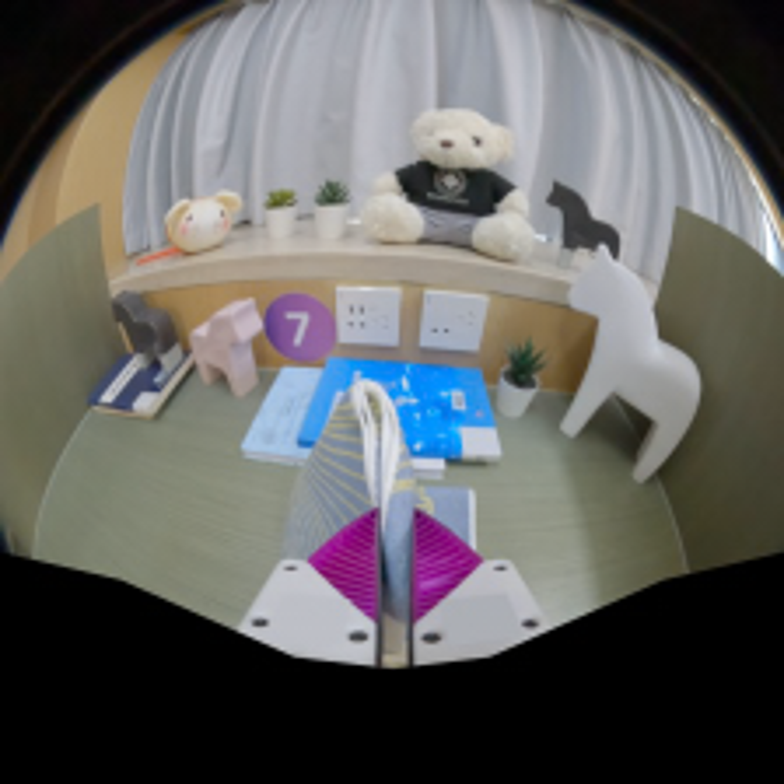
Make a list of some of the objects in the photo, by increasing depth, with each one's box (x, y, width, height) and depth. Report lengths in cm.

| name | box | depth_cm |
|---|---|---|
| white horse figurine | [560, 245, 140, 238] | 28.5 |
| black horse figurine | [546, 182, 74, 77] | 36.8 |
| white teddy bear | [360, 108, 176, 154] | 36.8 |
| light blue booklet | [242, 368, 80, 98] | 36.8 |
| black horse figurine | [112, 290, 66, 70] | 36.9 |
| pink horse figurine | [189, 298, 73, 98] | 37.2 |
| plush animal head toy | [164, 189, 78, 63] | 37.9 |
| blue book | [298, 357, 202, 105] | 39.1 |
| small potted succulent | [315, 182, 35, 56] | 40.1 |
| white wall socket | [420, 290, 70, 64] | 41.3 |
| white wall socket | [336, 287, 66, 59] | 41.4 |
| small potted succulent | [497, 340, 49, 76] | 42.8 |
| small potted succulent | [266, 189, 32, 49] | 43.9 |
| purple round sign | [266, 294, 70, 66] | 44.0 |

